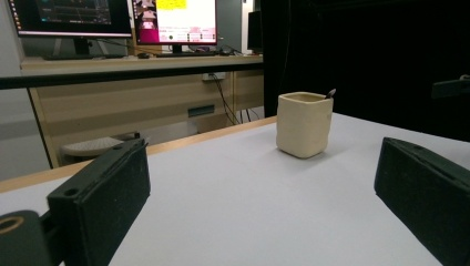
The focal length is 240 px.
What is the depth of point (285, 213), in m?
0.303
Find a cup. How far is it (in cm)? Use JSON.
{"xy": [304, 108], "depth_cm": 40.8}
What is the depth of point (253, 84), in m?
1.902
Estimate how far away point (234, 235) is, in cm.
26.8
